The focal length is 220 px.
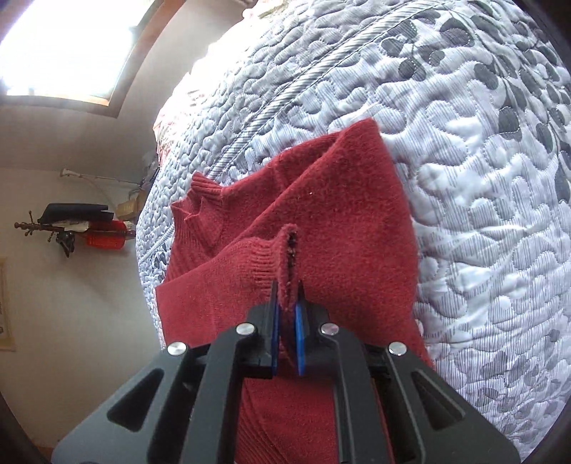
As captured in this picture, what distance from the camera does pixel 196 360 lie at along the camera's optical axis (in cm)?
6.8

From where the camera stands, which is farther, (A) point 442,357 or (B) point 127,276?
(B) point 127,276

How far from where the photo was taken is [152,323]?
1924mm

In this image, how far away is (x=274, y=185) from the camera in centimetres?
17.9

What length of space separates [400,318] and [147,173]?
8.276ft

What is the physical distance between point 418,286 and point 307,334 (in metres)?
0.092

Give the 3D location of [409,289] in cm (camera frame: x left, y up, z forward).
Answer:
(-6.9, -3.1, 10.8)

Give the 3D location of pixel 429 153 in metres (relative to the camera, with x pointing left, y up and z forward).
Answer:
(-0.088, 0.049, 0.107)

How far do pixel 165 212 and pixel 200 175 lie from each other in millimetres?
179

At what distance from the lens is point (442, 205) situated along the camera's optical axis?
0.108 meters

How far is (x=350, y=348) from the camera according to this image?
0.219ft

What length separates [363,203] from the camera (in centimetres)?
12.2

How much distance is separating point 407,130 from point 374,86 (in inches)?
1.63

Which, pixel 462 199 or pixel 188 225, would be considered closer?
pixel 462 199

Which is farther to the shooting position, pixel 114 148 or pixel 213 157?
pixel 114 148

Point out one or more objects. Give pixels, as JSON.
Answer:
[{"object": "cuff", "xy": [287, 257]}]

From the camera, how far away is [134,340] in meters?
1.679

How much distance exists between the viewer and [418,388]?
5.1 cm
